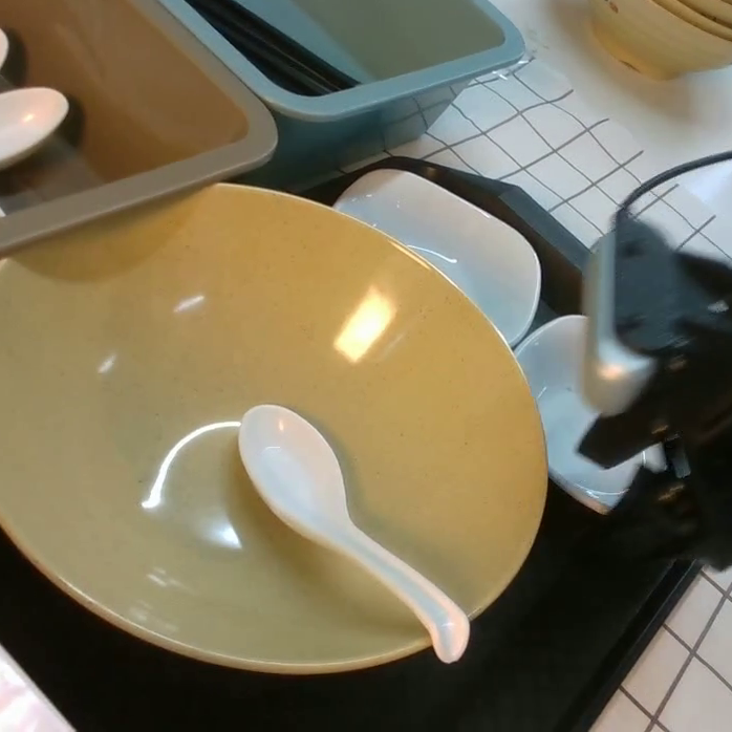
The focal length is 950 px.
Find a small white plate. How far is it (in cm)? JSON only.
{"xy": [453, 235], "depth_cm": 57.2}
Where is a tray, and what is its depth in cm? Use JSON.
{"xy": [565, 628], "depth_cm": 44.8}
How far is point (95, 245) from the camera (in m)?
0.37
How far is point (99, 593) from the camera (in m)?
0.28
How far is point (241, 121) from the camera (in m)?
0.44
